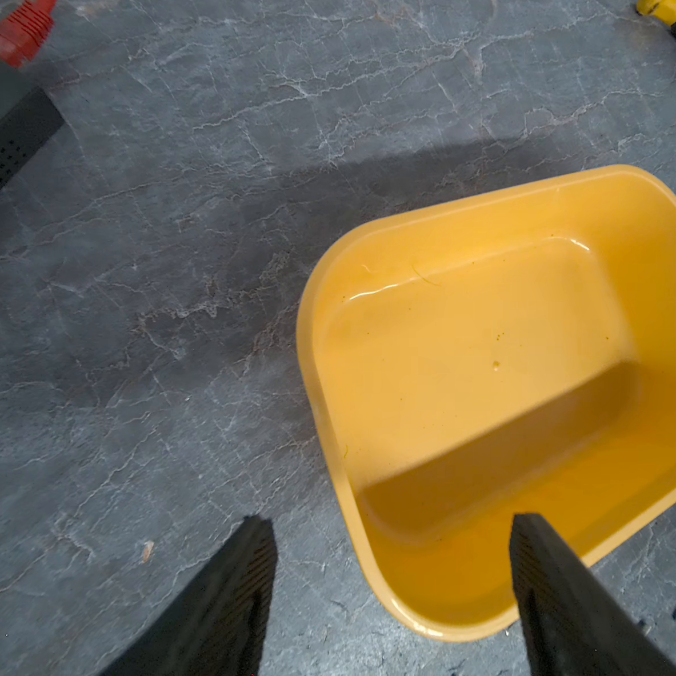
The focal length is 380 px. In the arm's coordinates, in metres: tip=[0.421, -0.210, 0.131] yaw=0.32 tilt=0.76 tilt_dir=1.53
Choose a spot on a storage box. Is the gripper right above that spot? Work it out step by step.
Storage box: at (487, 357)
Where the gripper would land: (344, 501)
Error right in the picture: about 0.103 m
Error up in the picture: about 0.062 m
Picture right, in the arm's axes = (cos(yaw), sin(yaw)) = (cos(0.32), sin(0.32)) = (0.949, 0.315)
Picture up, in the arm's axes = (-sin(yaw), cos(yaw)) = (-0.315, 0.949)
Move = error right * picture right + error up * picture up = 0.103 * (0.949, 0.315) + 0.062 * (-0.315, 0.949) = (0.078, 0.091) m
New position = tip + move = (0.421, -0.210) + (0.078, 0.091) = (0.499, -0.119) m
Distance to move = sqrt(0.078^2 + 0.091^2) = 0.120 m
Lined up (within 0.02 m)? 0.120 >= 0.02, so no
